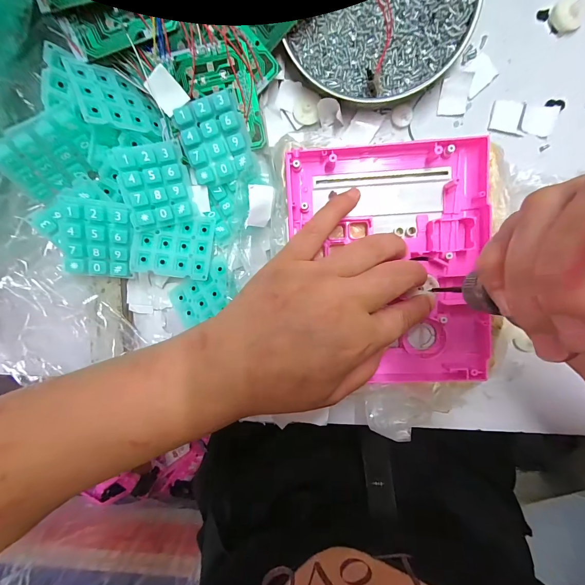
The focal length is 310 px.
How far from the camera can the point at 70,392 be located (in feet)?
0.564

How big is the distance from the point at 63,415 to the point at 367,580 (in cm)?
19.0

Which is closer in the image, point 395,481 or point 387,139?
point 387,139

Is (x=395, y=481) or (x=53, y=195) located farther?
(x=395, y=481)

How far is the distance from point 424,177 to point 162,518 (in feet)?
3.494

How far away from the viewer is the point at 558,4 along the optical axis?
0.738 ft

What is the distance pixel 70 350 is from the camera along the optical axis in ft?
0.846

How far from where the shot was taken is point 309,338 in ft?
0.541

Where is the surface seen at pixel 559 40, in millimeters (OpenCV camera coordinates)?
(196, -185, 231)

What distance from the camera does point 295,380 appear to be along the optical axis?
0.166 meters

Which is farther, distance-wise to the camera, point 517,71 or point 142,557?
point 142,557

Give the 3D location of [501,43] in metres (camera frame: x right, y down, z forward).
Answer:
(0.155, -0.185, 0.233)

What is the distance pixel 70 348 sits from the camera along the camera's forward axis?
0.846 feet

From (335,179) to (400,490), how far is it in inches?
10.32

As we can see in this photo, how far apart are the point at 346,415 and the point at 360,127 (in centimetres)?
23.7

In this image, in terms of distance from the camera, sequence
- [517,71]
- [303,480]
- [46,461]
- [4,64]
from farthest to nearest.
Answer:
[303,480], [517,71], [4,64], [46,461]

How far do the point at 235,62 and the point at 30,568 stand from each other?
102.2cm

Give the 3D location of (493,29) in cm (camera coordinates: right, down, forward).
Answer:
(14.8, -19.4, 23.2)

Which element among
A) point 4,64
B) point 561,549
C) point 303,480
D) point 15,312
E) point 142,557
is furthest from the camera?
point 142,557

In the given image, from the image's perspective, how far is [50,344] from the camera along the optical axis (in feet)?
0.839

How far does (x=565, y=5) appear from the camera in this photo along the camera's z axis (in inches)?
8.79

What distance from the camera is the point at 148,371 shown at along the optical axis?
171mm

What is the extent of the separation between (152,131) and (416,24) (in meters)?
0.205
